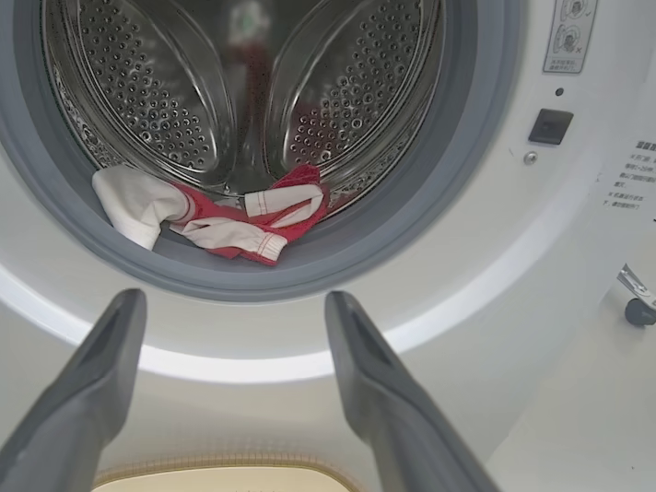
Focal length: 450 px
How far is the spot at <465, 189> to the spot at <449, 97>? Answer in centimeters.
6.3cm
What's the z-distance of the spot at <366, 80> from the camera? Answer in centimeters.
59.9cm
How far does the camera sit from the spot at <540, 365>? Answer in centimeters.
40.6cm
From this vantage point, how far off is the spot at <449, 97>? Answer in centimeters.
30.2cm
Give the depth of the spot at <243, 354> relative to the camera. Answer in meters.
0.378m
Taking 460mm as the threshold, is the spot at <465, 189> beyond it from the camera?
No
